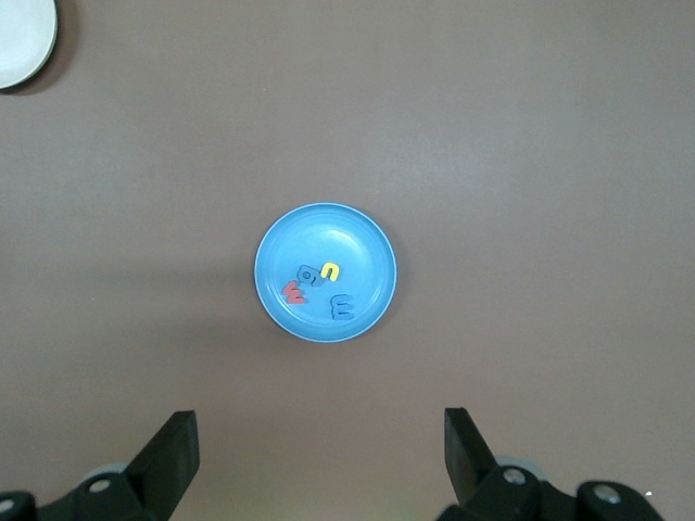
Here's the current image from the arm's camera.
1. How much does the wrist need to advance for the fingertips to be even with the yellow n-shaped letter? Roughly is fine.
44 cm
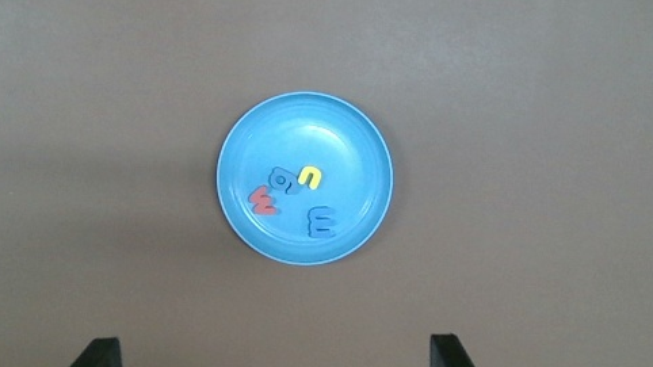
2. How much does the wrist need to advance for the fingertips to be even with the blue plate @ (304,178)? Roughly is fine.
44 cm
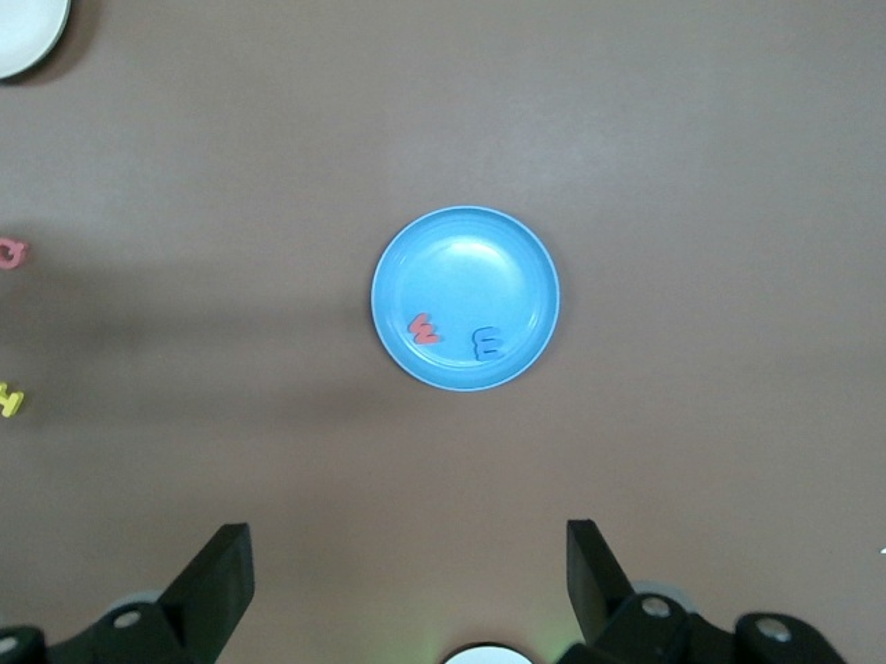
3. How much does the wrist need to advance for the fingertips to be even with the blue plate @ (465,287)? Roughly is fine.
43 cm
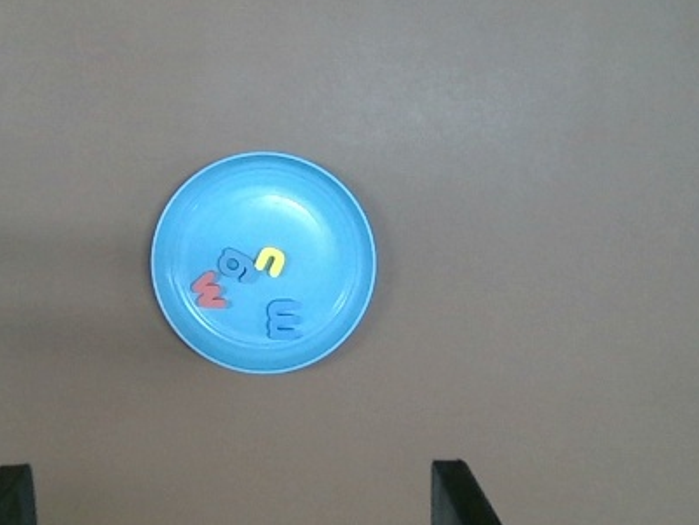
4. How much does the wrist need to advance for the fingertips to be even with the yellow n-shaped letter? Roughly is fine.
45 cm
